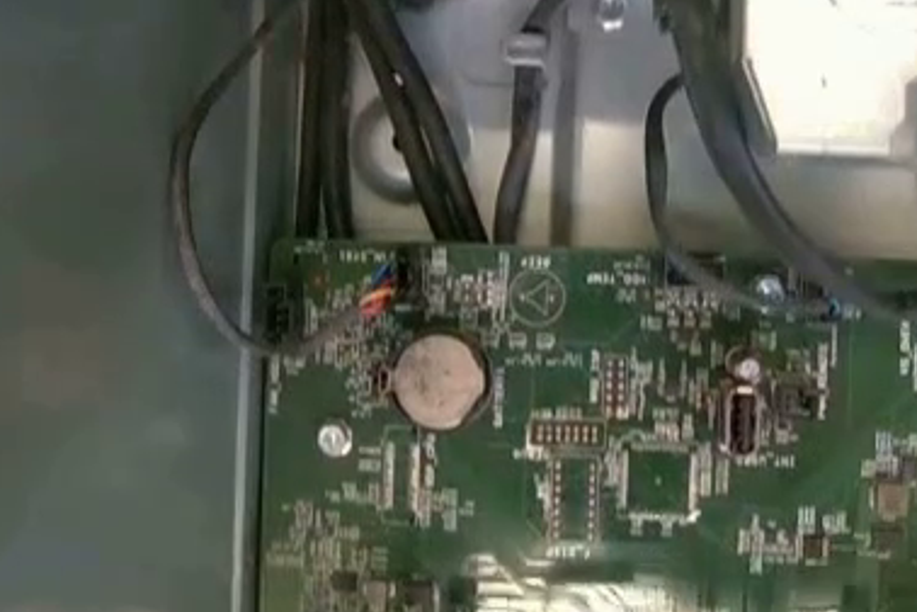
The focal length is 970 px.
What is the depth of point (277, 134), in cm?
21.9
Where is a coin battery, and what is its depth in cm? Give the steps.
Position in the image: (440, 375)
Edge pixels: (405, 347), (470, 412)
Apparent size = sqrt((470 - 405)**2 + (412 - 347)**2) = 92 px
Physical size ~ 2.0 cm
Depth = focal length * physical size / apparent size = 970 * 2.0 / 92 = 21.1 cm
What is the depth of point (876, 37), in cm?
13.0
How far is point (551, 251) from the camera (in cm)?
21.3
